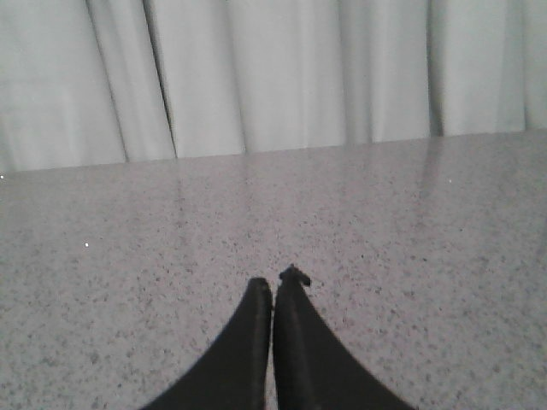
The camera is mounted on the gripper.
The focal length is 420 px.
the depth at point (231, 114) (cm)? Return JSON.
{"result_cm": 60.7}
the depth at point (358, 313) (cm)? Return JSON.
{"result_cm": 26.3}
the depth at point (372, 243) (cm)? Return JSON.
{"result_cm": 34.9}
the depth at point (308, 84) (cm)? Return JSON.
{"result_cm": 59.1}
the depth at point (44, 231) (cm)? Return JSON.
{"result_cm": 42.4}
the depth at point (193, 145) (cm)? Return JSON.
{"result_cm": 62.2}
